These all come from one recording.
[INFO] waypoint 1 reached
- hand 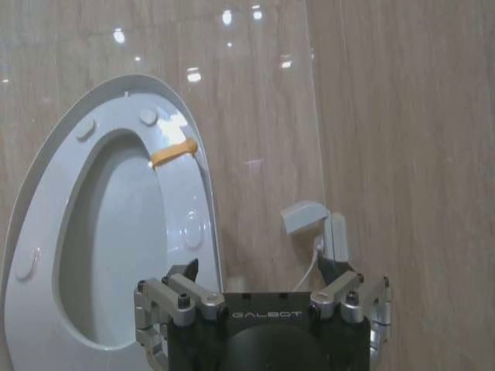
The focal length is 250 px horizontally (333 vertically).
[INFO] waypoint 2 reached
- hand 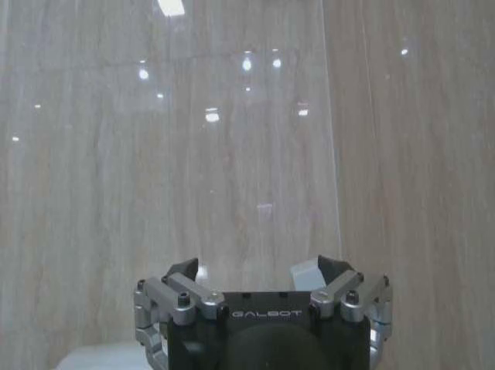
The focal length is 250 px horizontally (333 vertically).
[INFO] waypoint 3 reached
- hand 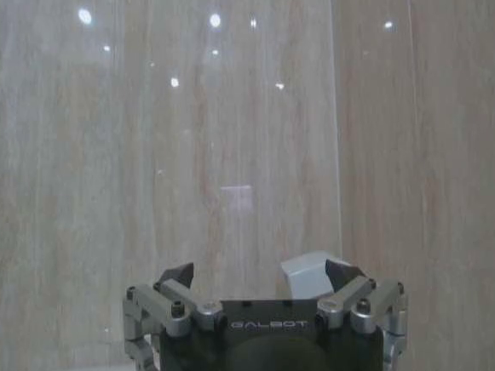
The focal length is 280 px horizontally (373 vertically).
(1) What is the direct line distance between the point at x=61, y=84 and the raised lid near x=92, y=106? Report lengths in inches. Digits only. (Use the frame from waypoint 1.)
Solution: 7
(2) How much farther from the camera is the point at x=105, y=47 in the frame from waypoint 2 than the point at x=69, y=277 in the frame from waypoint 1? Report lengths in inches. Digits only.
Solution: 7
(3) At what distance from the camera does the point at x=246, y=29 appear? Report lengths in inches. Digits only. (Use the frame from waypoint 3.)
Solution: 19
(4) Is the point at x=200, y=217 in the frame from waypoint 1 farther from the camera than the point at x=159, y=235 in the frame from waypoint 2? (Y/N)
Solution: N
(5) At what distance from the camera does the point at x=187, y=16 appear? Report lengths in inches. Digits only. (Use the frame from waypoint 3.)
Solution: 18
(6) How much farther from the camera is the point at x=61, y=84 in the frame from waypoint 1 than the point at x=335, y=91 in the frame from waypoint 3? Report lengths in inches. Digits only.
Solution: 6
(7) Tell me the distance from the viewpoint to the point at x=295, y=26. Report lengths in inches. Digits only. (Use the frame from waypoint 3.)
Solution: 19
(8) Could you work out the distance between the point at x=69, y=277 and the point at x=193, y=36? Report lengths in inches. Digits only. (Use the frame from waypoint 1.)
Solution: 19
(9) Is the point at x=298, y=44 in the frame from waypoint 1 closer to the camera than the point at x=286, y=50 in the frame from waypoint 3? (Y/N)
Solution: N
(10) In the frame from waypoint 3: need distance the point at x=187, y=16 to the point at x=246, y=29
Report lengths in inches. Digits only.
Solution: 4
